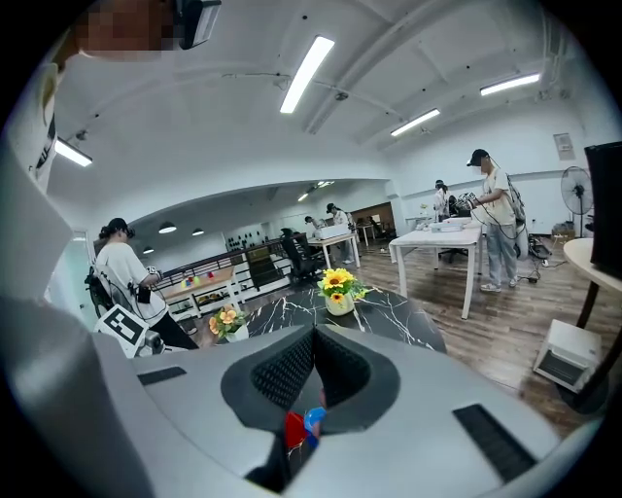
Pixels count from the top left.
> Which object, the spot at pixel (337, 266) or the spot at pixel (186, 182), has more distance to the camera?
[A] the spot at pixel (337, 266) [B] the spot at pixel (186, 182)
[A] the spot at pixel (337, 266)
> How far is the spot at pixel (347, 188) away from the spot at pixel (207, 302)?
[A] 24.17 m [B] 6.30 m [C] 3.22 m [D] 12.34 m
[B] 6.30 m
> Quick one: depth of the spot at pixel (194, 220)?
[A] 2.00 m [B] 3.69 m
[B] 3.69 m
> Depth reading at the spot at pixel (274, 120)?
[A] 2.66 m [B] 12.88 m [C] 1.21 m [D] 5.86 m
[A] 2.66 m
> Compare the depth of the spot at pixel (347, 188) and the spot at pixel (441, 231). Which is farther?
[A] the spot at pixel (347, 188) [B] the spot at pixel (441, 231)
[A] the spot at pixel (347, 188)
